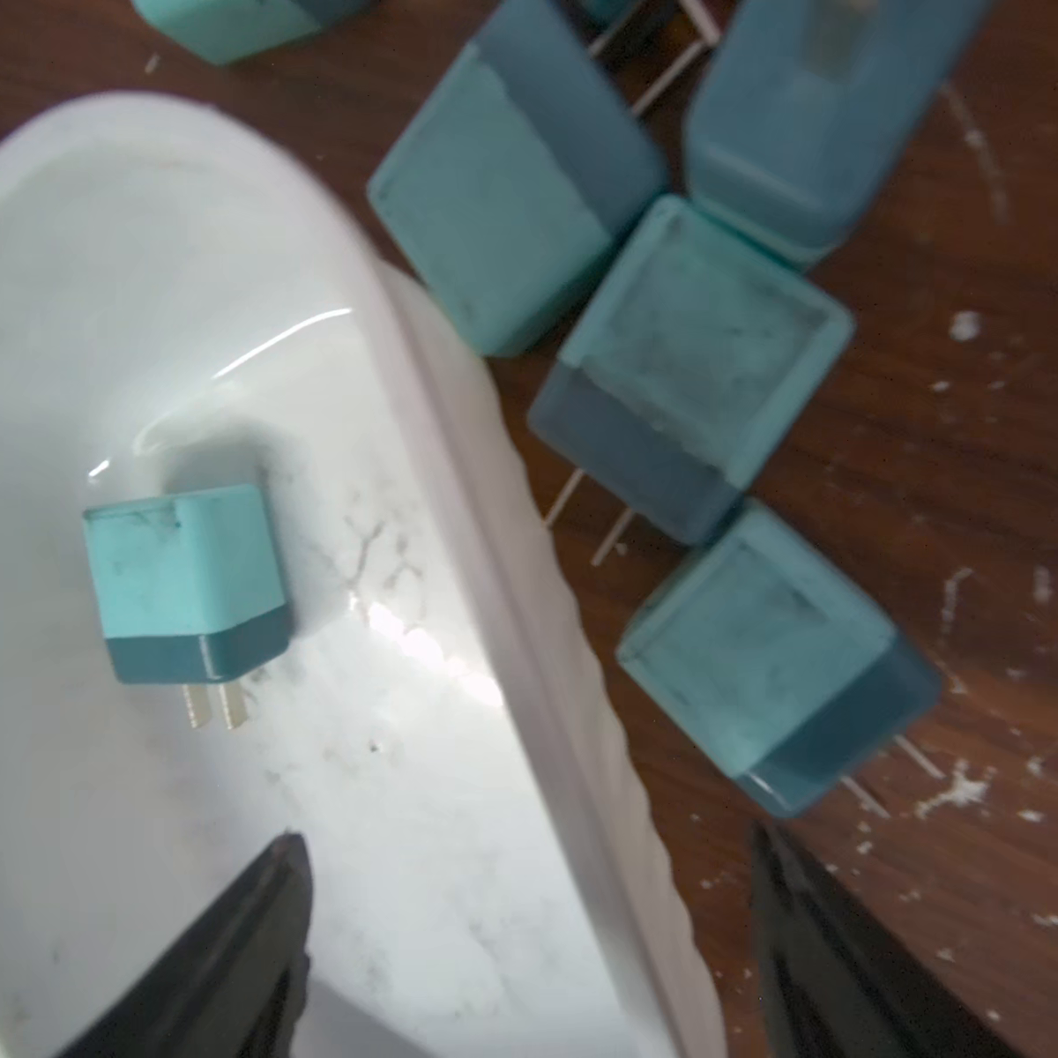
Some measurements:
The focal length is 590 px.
Determine whether the blue box at (704, 346) is narrower than 8.6 centimeters.
Yes
From this vantage point, how far off is the blue box at (704, 346)? Use centimetres. No need to be exact. Tell me briefly.
I'd say 10 centimeters.
